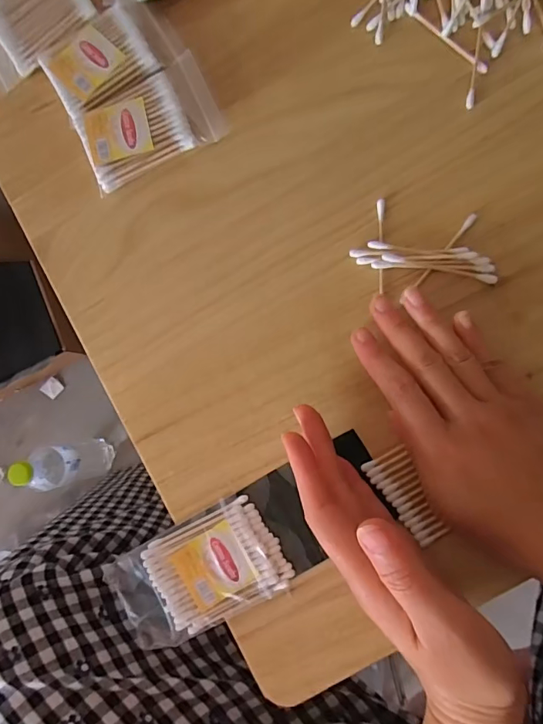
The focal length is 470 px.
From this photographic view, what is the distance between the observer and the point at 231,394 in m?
0.307

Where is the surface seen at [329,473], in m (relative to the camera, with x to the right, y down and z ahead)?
(0.031, 0.060, 0.251)

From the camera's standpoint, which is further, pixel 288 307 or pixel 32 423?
pixel 32 423

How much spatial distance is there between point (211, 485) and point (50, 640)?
0.455 ft

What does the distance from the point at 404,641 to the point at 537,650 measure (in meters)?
0.196

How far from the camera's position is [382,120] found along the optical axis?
307 mm

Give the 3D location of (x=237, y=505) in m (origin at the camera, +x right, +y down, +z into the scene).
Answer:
(-0.021, 0.091, 0.294)

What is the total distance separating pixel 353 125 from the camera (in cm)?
31.0

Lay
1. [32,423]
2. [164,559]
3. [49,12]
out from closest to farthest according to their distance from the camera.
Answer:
[164,559] → [49,12] → [32,423]

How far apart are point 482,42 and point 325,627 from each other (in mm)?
385

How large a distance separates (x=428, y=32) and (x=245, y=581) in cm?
37.1

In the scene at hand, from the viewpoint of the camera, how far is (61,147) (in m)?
0.332

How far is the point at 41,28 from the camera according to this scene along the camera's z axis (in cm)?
32.9

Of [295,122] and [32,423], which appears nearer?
[295,122]

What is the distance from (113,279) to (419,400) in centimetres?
21.6

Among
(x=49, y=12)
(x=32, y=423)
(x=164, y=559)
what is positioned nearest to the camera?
(x=164, y=559)

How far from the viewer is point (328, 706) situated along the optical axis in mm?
327

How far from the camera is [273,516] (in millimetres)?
296

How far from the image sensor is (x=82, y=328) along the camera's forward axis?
321 mm

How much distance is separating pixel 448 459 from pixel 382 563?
0.074 meters

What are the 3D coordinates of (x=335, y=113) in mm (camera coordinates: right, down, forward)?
(43, -167, 313)

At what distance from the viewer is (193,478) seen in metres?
0.305
